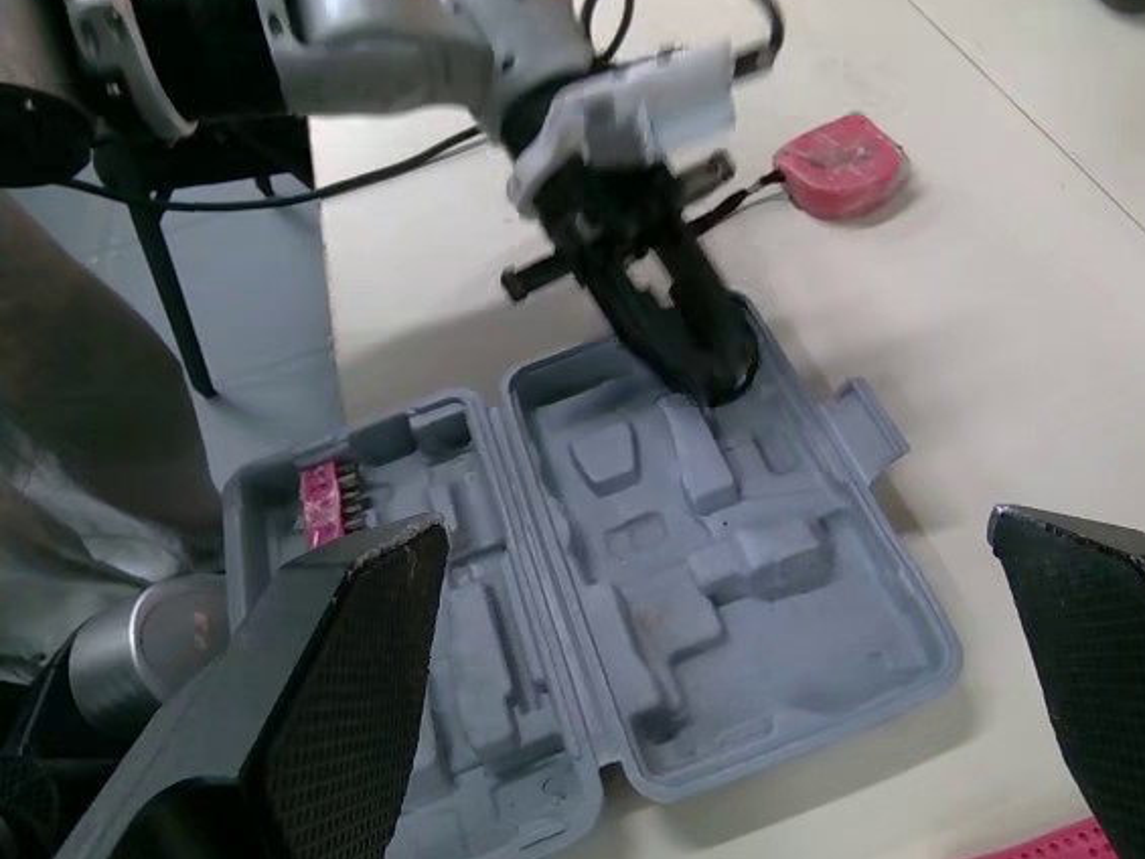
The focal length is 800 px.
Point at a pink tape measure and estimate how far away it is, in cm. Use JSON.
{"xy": [842, 159], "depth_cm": 40.4}
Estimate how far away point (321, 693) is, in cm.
6.5
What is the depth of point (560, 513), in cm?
32.2
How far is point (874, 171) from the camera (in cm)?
39.7
